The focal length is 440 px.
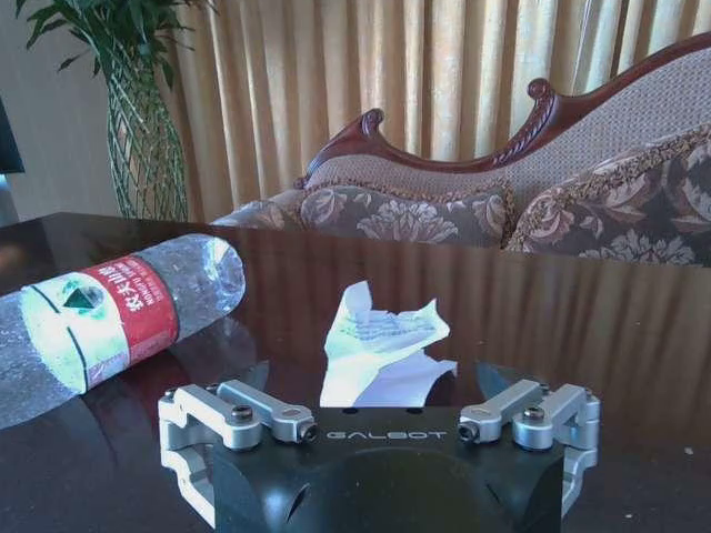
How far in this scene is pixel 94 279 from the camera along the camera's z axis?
23.7 centimetres

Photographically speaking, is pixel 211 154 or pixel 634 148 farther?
pixel 211 154

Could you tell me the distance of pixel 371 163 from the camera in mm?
1601

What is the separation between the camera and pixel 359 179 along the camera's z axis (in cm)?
157.3

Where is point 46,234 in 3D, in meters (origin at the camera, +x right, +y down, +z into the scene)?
(-0.388, -0.044, 0.548)

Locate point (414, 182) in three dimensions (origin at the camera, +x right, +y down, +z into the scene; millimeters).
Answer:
(223, -304, 1523)

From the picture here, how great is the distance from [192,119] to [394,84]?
1.202 m

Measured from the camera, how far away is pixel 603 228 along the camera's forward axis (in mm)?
1149

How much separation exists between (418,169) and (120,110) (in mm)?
1235

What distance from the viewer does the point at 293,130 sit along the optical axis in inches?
92.20

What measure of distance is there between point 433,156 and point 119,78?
54.80 inches

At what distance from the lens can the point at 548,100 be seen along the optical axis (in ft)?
4.564

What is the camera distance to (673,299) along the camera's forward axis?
1.015 feet

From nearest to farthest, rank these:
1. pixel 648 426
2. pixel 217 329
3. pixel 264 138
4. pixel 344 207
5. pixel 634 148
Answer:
pixel 648 426 < pixel 217 329 < pixel 634 148 < pixel 344 207 < pixel 264 138

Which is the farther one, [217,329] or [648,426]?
[217,329]

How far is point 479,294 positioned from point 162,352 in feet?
0.744

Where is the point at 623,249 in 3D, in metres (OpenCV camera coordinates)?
(0.712, -0.052, 1.128)

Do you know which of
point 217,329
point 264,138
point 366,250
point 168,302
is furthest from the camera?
point 264,138

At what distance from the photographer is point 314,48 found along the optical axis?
6.987 feet

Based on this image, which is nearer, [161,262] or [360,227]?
[161,262]

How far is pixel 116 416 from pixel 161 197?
1.980 meters

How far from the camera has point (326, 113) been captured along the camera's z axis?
2247 millimetres

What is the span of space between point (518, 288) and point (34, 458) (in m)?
0.318
